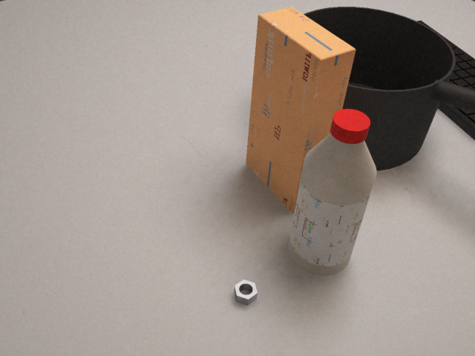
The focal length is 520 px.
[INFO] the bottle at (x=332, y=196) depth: 0.437 meters.
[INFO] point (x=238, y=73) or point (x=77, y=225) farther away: Point (x=238, y=73).
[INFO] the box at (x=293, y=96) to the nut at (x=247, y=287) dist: 0.184 meters.
